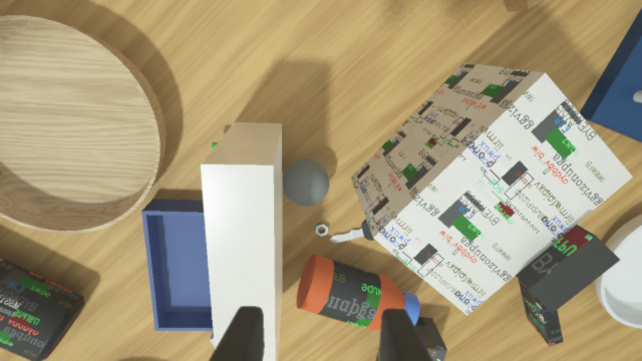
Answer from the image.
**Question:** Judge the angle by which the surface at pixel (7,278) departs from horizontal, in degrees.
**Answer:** 82

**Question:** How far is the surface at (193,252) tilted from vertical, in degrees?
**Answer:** 90

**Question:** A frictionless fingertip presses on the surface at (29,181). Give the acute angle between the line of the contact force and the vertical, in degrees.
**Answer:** 0

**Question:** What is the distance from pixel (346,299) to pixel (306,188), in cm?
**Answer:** 9.2

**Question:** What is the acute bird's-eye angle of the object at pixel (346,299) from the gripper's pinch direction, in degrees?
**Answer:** 21

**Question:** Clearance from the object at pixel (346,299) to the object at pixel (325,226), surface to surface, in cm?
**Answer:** 1.5

